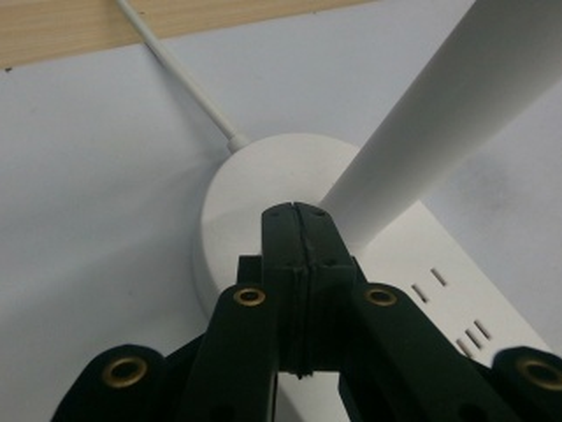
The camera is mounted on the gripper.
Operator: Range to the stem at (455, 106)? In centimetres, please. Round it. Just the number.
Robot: 8
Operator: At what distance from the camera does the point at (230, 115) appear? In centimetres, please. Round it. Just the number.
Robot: 20
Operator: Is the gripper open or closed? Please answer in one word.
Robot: Closed
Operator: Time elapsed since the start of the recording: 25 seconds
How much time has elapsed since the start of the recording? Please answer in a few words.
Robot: 25 seconds
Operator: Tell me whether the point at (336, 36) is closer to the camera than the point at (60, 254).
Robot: no
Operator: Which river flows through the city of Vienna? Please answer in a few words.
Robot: The Danube
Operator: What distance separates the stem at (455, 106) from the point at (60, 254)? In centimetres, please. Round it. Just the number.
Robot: 14
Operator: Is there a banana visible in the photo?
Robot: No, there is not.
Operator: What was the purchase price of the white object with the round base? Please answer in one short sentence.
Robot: The price cannot be determined from the photo.
